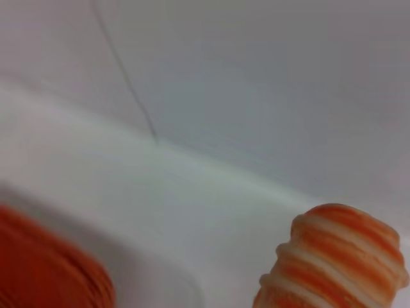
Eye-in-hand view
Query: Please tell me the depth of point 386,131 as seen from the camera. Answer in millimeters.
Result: 249 millimeters
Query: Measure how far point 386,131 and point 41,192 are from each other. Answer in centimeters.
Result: 30.2 centimeters
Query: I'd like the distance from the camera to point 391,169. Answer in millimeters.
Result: 267 millimeters
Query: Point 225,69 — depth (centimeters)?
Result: 28.9 centimeters
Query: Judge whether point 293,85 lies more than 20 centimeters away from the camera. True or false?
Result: true
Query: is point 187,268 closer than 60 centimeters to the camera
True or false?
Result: true
